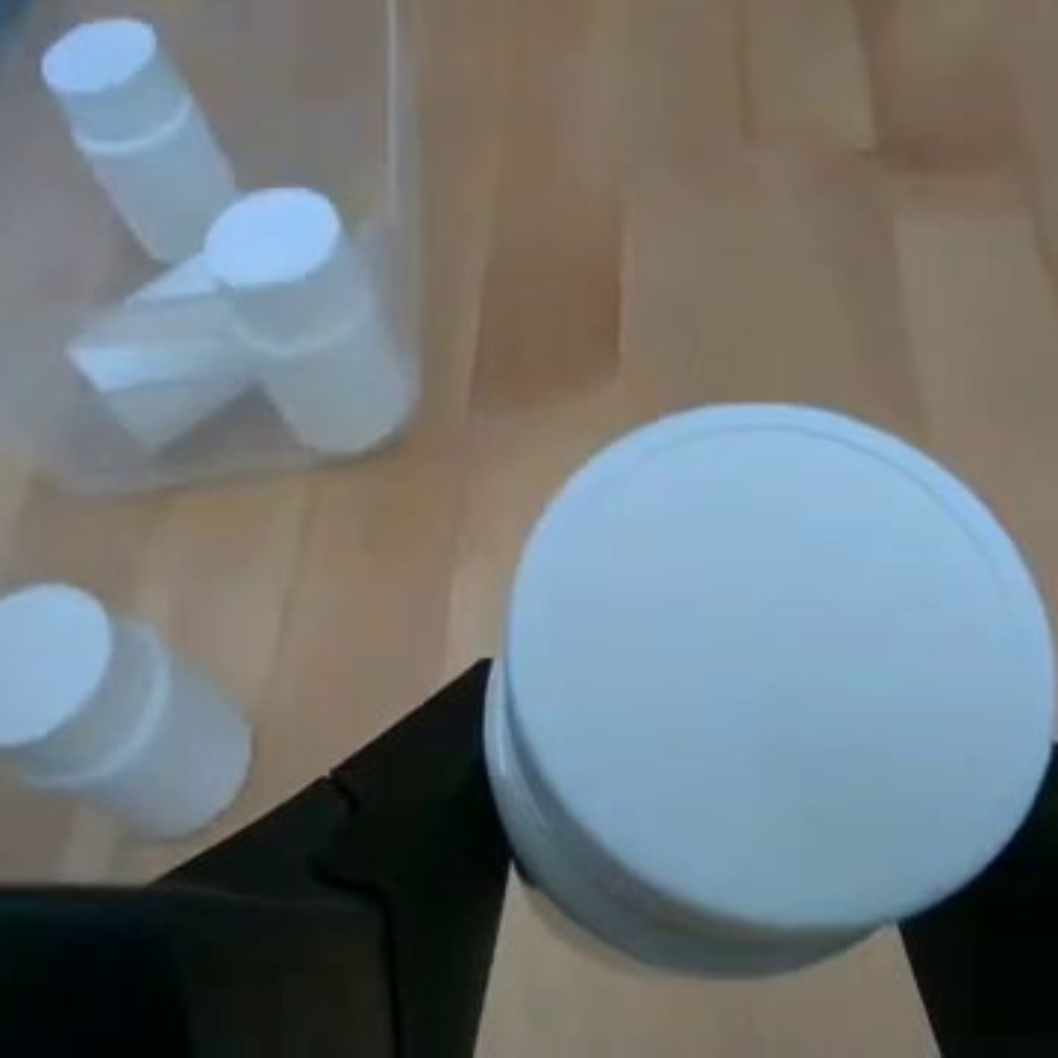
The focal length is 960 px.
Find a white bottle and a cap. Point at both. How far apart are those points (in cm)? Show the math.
White bottle: pixel (110, 74), depth: about 28.2 cm
Cap: pixel (783, 648), depth: about 6.1 cm
Offset in the image plane: about 21.1 cm
Depth offset = 28.2 - 6.1 = 22.1 cm
Total distance = sqrt(offset in the image plane^2 + depth offset^2) = sqrt(21.1^2 + 22.1^2) = 30.6 cm
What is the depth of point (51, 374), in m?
0.247
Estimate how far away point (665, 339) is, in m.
0.309
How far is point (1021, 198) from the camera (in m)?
0.327
